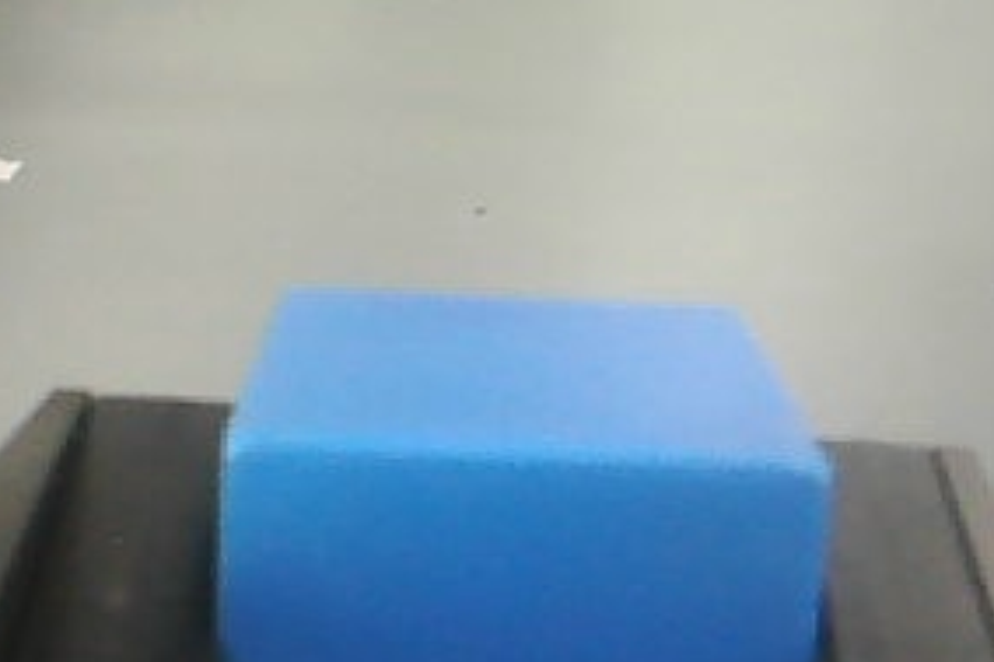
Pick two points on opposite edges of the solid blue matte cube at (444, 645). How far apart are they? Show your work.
True span ≈ 3.2 cm
Edge pixels: (224, 637), (815, 661)
Apparent span = sqrt((815 - 224)^2 + (661 - 637)^2) = 591 px
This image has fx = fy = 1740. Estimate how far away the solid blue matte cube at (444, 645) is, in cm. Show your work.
Distance from the camera = focal length * true span / apparent span = 1740 * 3.2 / 591 = 9.4 cm
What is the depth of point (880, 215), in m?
2.39
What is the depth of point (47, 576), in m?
0.10
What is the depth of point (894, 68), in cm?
287.9
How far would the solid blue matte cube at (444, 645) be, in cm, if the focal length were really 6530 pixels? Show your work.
Distance from the camera = focal length * true span / apparent span = 6530 * 3.2 / 591 = 35.4 cm
